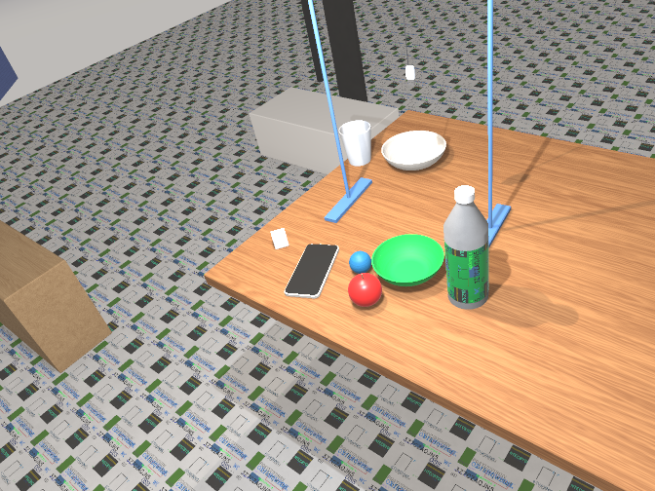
The z-distance from the camera to the phone near 312,271 is 1.08 metres.
The z-distance from the camera to the block near 280,239 is 1.15 metres.
The z-distance from the camera to the ball near 360,262 is 1.03 metres.
The z-distance from the camera to the bowl near 413,149 is 1.35 metres.
The z-distance from the camera to pixel 318,255 is 1.11 metres.
The z-distance from the camera to pixel 412,152 is 1.35 metres.
Seen from the camera, pixel 432,161 lies at a depth of 1.25 metres.
Comparing pixel 452,152 and pixel 42,250, the more distant object is pixel 42,250.
